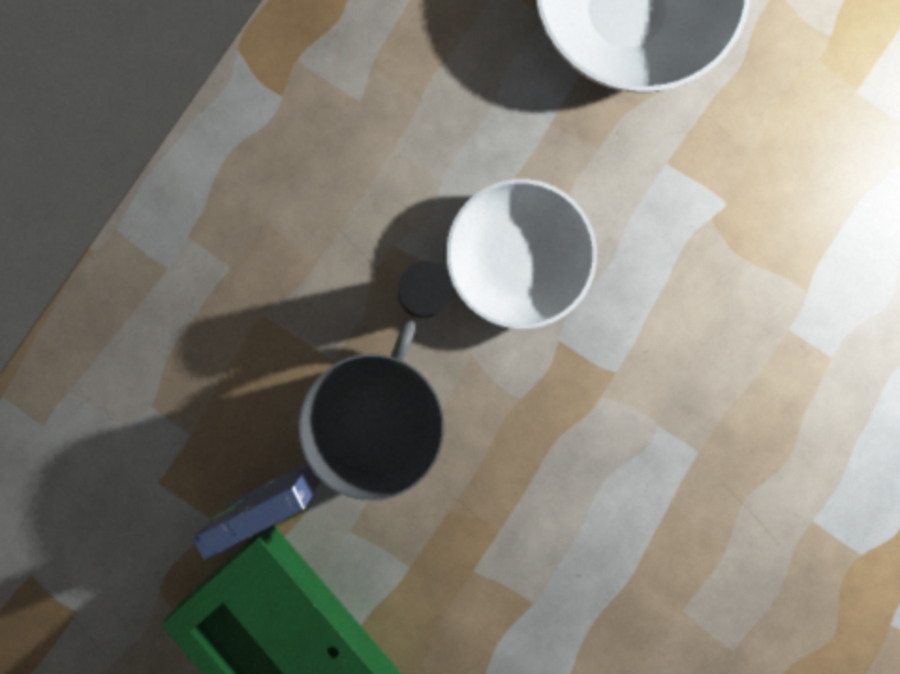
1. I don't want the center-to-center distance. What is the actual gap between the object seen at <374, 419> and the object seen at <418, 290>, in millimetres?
5
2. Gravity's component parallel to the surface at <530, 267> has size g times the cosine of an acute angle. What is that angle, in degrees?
90
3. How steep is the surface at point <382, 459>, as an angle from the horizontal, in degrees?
1
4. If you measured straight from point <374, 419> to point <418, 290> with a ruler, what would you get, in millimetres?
118
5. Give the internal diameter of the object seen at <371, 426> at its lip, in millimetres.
93
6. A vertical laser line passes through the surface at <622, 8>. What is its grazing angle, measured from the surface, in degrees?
90
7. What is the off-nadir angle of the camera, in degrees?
4
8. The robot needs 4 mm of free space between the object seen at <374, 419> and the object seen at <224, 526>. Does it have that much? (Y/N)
Y
